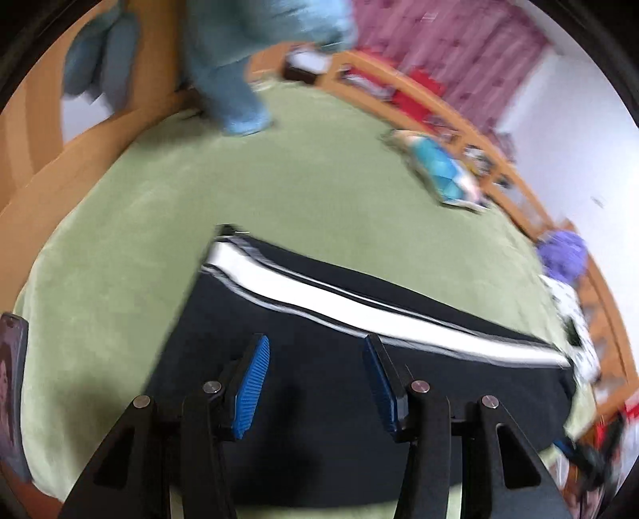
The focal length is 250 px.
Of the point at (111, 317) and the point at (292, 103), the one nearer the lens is the point at (111, 317).
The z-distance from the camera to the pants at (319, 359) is 19.6 cm.
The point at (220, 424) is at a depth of 6.5 cm.
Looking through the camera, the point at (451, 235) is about 49.9 cm away.
